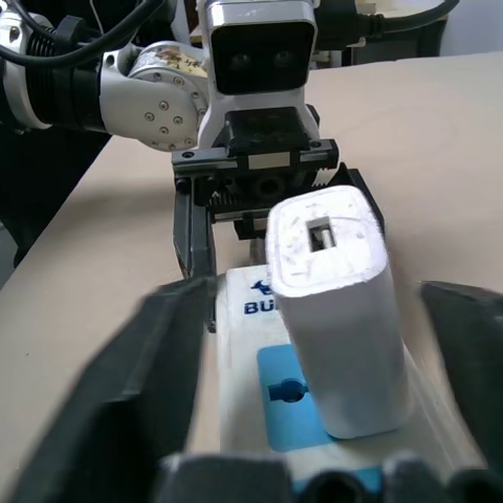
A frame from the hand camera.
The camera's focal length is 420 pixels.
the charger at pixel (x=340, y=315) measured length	6 centimetres
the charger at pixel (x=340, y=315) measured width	2 centimetres
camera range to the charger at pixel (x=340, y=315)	8 centimetres
